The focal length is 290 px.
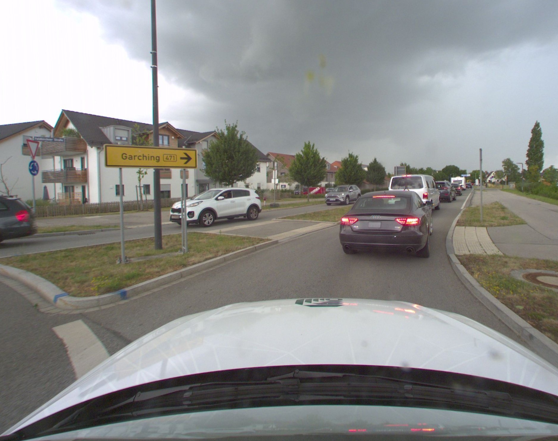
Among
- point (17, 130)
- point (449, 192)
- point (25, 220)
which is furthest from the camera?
point (17, 130)

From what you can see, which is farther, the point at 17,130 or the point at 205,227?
the point at 17,130

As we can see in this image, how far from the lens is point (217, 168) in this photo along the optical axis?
76.2 feet

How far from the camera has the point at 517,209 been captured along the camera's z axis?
1383 cm

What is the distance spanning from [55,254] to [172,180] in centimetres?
2962

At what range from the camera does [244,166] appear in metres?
23.7

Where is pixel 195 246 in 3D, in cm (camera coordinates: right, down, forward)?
(-212, 62, 804)

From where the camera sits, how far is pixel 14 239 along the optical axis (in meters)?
9.47

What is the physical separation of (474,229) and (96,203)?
32064 mm

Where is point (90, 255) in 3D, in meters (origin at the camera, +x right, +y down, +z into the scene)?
(-4.36, 0.76, 7.57)

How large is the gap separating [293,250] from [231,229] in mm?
4732

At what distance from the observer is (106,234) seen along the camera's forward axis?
12236mm

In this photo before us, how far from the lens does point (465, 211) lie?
508 inches

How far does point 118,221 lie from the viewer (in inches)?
709

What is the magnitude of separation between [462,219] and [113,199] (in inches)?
1233

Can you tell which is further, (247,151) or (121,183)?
(121,183)

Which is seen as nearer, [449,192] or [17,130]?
[449,192]

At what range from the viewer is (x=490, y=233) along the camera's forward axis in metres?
7.61

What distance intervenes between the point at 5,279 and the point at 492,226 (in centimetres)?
1229

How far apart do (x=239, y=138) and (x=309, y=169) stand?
440 inches

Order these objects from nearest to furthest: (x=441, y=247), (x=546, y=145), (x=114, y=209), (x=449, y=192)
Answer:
(x=441, y=247) → (x=449, y=192) → (x=114, y=209) → (x=546, y=145)

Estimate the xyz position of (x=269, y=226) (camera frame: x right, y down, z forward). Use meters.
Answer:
(-0.34, 0.18, 11.92)

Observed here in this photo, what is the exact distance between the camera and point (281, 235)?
9.60 meters
